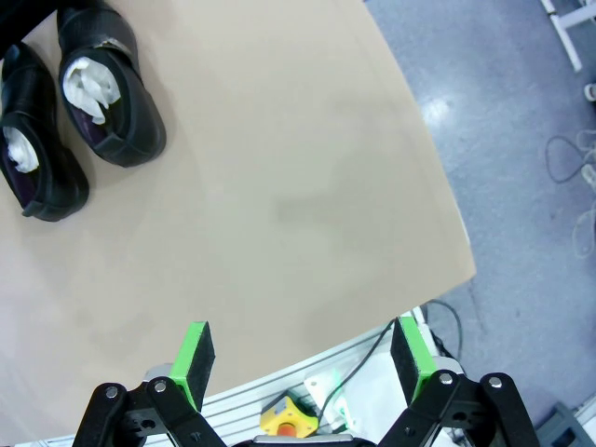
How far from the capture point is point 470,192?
4.246ft

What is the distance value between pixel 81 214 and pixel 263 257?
24.1 cm

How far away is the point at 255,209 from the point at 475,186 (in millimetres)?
1221

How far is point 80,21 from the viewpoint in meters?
0.274

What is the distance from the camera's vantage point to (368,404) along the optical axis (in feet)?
1.646

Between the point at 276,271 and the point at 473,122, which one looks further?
the point at 473,122

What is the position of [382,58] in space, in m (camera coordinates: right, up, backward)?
(0.099, 0.202, -0.354)

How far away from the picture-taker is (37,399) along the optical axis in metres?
0.421

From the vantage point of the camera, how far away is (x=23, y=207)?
0.273m

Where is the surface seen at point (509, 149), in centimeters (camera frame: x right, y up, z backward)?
(93.9, 36.2, -126.7)

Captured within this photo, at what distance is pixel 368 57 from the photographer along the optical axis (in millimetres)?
353

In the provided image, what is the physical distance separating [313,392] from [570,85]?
6.122 ft

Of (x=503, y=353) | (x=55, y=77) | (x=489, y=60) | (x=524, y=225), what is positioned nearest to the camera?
(x=55, y=77)

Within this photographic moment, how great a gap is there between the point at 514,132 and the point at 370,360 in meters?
1.289

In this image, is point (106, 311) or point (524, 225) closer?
point (106, 311)

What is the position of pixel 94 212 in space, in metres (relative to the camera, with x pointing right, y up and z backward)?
(-0.253, 0.023, -0.370)

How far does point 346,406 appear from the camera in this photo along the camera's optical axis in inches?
21.21

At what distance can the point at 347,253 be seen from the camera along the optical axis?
395 millimetres

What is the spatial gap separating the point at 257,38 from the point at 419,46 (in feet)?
3.713

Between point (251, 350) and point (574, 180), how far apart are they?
177.5 cm

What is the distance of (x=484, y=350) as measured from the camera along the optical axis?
4.696 feet

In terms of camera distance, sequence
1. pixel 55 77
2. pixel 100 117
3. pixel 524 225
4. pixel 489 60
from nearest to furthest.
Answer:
pixel 100 117 < pixel 55 77 < pixel 489 60 < pixel 524 225

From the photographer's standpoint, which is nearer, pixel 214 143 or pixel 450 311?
pixel 214 143
